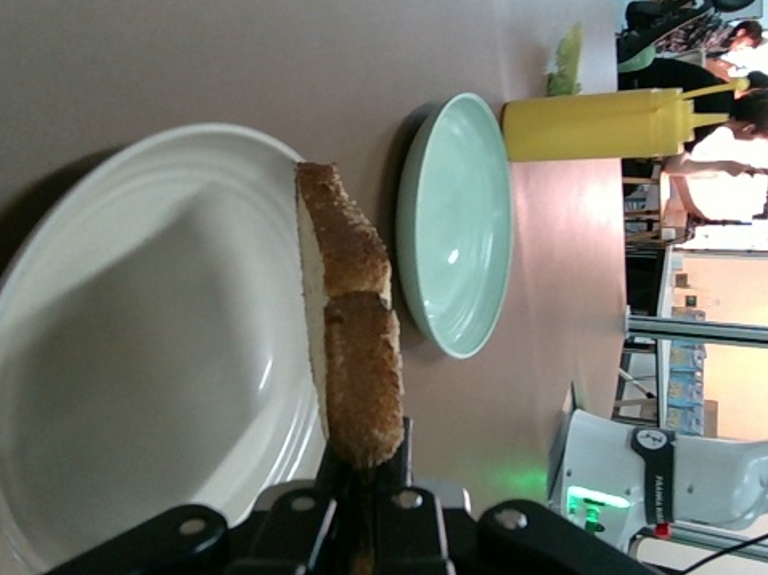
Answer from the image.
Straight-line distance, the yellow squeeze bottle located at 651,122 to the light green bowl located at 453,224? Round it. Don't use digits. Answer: twenty-one centimetres
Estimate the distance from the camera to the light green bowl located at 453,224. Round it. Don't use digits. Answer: fifty-two centimetres
